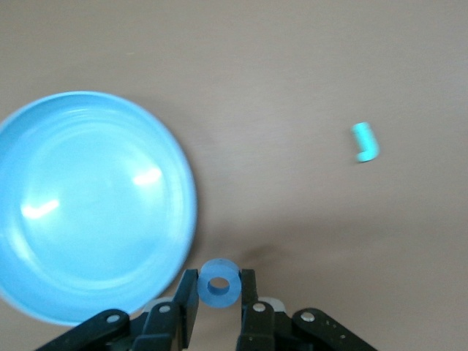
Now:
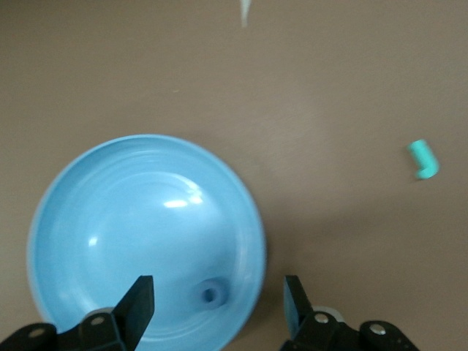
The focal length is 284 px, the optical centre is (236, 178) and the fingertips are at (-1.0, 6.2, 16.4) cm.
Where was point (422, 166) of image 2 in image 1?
[362, 149]
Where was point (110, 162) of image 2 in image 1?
[57, 118]
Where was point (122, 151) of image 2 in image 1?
[69, 107]
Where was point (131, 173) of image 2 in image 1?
[77, 131]
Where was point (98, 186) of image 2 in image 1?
[43, 141]
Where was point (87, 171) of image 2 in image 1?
[32, 124]
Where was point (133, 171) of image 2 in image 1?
[80, 129]
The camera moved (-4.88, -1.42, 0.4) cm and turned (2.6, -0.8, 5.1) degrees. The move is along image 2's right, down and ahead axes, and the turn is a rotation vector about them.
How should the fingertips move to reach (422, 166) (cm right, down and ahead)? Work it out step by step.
Match in image 1: (362, 149)
Lens distortion: small
Corrected for the turn = (362, 149) rotated by (-2.6, 0.8, -5.1) degrees = (364, 151)
Shift in x = 364 − 422 = -58 px
Pixels from centre = 364 − 236 = 128 px
Depth = (focal length × move right − pixels from centre × move ahead) ÷ shift = (284 × (-4.88) − 128 × 0.4) ÷ (-58) = (-1385.92 − 51.2) ÷ (-58) = -1437.12 ÷ (-58) = 24.8 cm
Right of the camera ≈ 16.4 cm
Down from the camera ≈ -1.1 cm
From the fingertips = (right, down, depth) − fingertips = (16.4, -1.1, 24.8) − (-1.0, 6.2, 16.4) = (17.4, -7.3, 8.4) cm
Is that point where the fingertips would close? no
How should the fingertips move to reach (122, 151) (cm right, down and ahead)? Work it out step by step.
Match in image 1: (69, 107)
Lens distortion: small
Corrected for the turn = (69, 107) rotated by (-2.6, 0.8, -5.1) degrees = (71, 136)
Shift in x = 71 − 122 = -51 px
Pixels from centre = 71 − 236 = -165 px
Depth = (focal length × move right − pixels from centre × move ahead) ÷ shift = (284 × (-4.88) − (-165) × 0.4) ÷ (-51) = (-1385.92 − (-66)) ÷ (-51) = -1319.92 ÷ (-51) = 25.9 cm
Right of the camera = (x − centre x) × depth ÷ focal length = (122 − 236) × 25.9 ÷ 284 = -10.4 cm
Down from the camera = (y − centre y) × depth ÷ focal length = (151 − 178) × 25.9 ÷ 284 = -2.5 cm
From the fingertips = (right, down, depth) − fingertips = (-10.4, -2.5, 25.9) − (-1.0, 6.2, 16.4) = (-9.4, -8.7, 9.5) cm
Is that point where the fingertips would close? no
